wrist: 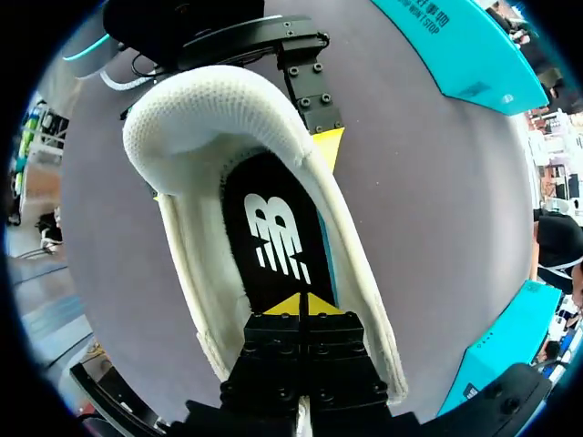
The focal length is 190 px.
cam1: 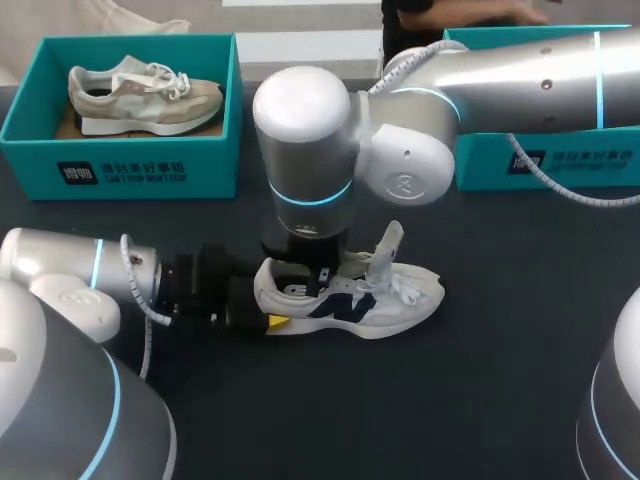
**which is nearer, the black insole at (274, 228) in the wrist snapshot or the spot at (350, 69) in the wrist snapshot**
The black insole at (274, 228) in the wrist snapshot.

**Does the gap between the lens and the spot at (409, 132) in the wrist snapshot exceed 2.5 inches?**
Yes.

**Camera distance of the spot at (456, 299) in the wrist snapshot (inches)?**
Around 6.9 inches.

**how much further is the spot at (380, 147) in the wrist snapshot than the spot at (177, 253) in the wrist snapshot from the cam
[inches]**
Around 2.8 inches.

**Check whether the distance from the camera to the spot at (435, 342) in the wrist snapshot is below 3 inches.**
No.

